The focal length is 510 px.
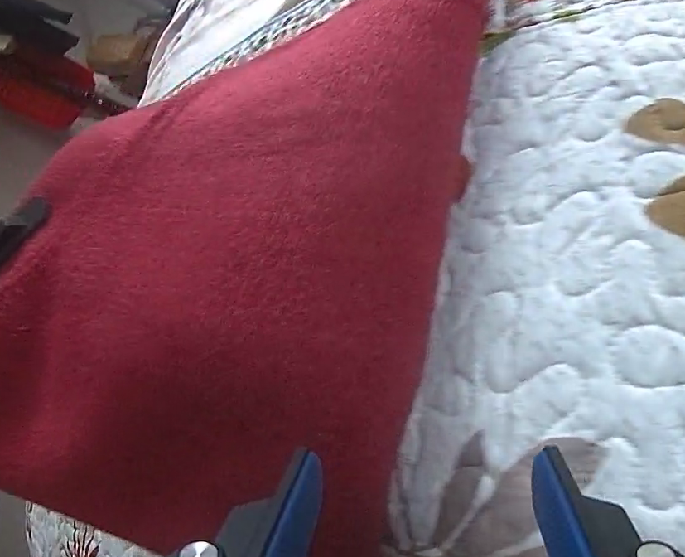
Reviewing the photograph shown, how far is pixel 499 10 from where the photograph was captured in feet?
0.78

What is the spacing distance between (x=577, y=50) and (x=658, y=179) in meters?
0.08

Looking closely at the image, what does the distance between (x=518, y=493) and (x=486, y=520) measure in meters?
0.02

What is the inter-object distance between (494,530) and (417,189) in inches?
5.01

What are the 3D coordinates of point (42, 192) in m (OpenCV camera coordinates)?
(-0.168, -0.051, 0.246)

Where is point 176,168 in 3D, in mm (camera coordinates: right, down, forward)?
(-75, -50, 217)

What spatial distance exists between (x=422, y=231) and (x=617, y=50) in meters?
0.12

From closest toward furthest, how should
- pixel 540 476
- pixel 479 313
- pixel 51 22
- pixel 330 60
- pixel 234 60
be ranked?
pixel 540 476 < pixel 479 313 < pixel 330 60 < pixel 234 60 < pixel 51 22

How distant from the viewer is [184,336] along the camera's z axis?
0.587 feet

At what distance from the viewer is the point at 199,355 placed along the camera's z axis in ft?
0.58

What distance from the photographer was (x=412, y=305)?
0.19 metres

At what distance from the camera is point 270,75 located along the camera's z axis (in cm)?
22.6

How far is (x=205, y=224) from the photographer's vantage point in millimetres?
197

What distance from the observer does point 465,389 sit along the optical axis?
0.18m

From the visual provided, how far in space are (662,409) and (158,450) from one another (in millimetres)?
174

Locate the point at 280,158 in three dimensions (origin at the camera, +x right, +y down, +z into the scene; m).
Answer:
(-0.026, -0.048, 0.200)

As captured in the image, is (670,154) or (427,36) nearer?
(670,154)

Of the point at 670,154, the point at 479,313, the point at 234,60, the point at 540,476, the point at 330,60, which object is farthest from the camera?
the point at 234,60

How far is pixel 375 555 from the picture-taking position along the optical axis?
169 millimetres

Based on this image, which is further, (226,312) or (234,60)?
(234,60)

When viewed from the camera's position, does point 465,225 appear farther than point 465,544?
Yes

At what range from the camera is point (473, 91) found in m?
0.23

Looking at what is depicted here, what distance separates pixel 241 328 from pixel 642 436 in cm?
13.6
